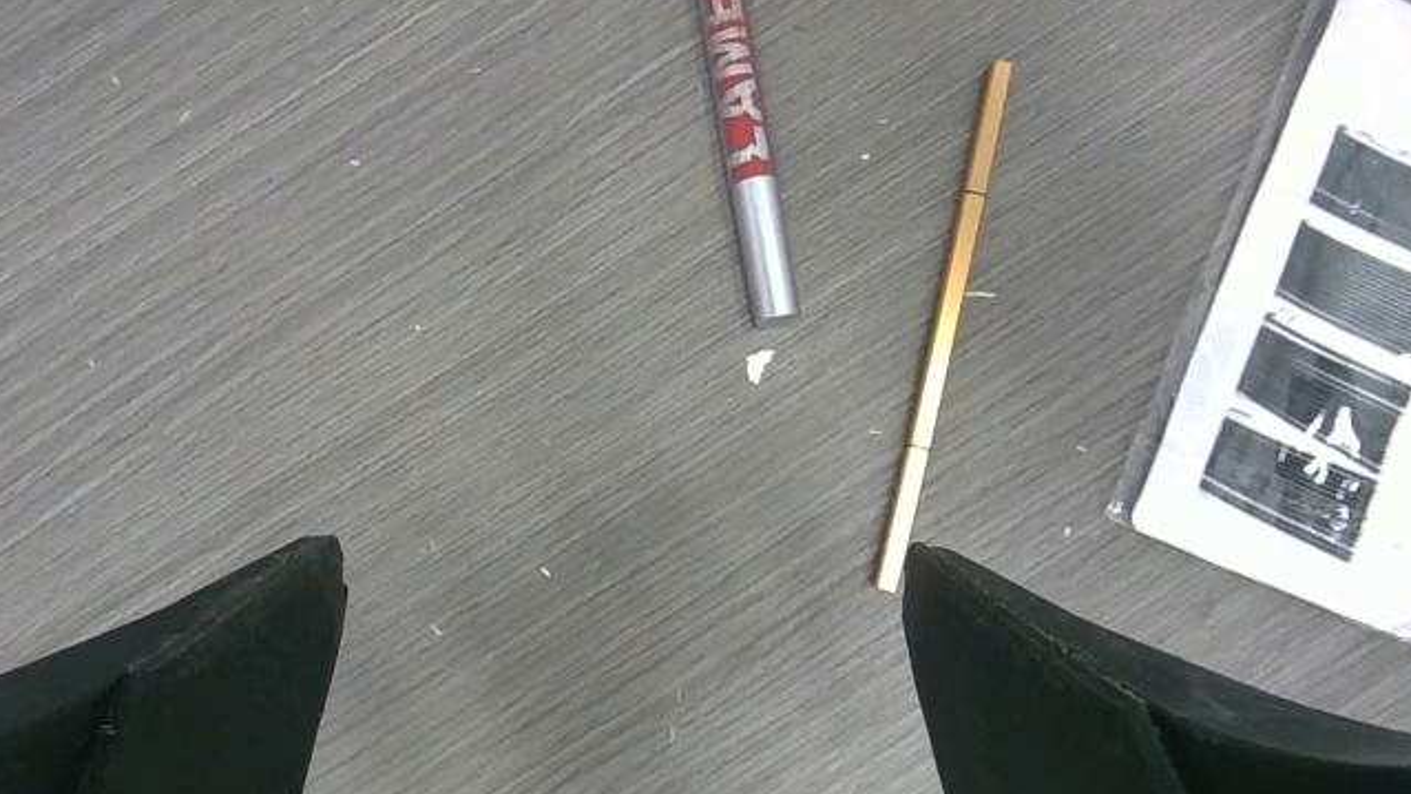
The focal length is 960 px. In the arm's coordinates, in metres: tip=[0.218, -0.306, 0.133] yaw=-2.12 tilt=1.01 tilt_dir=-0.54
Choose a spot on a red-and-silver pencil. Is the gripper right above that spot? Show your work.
Red-and-silver pencil: at (757, 160)
Going straight down, the gripper lands at: (633, 578)
Error right in the image ~ 0.034 m
Error up in the image ~ 0.112 m
Image right, in the arm's axes = (cos(yaw), sin(yaw)) = (cos(-2.12), sin(-2.12)) = (-0.522, -0.853)
Image up, in the arm's axes = (-sin(yaw), cos(yaw)) = (0.853, -0.522)
Move = error right * image right + error up * image up = 0.034 * (-0.522, -0.853) + 0.112 * (0.853, -0.522) = (0.078, -0.087) m
Goal = tip + move = (0.218, -0.306) + (0.078, -0.087) = (0.296, -0.393) m
Distance to move = sqrt(0.078**2 + (-0.087)**2) = 0.117 m
Lined up (within 0.02 m)? 0.117 >= 0.02, so no
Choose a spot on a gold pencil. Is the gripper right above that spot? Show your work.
Gold pencil: at (985, 149)
Going straight down, the gripper lands at: (633, 578)
Error right in the image ~ 0.098 m
Error up in the image ~ 0.119 m
Image right, in the arm's axes = (cos(yaw), sin(yaw)) = (cos(-2.12), sin(-2.12)) = (-0.522, -0.853)
Image up, in the arm's axes = (-sin(yaw), cos(yaw)) = (0.853, -0.522)
Move = error right * image right + error up * image up = 0.098 * (-0.522, -0.853) + 0.119 * (0.853, -0.522) = (0.050, -0.146) m
Goal = tip + move = (0.218, -0.306) + (0.050, -0.146) = (0.268, -0.452) m
Distance to move = sqrt(0.050**2 + (-0.146)**2) = 0.154 m
Lined up (within 0.02 m)? 0.154 >= 0.02, so no
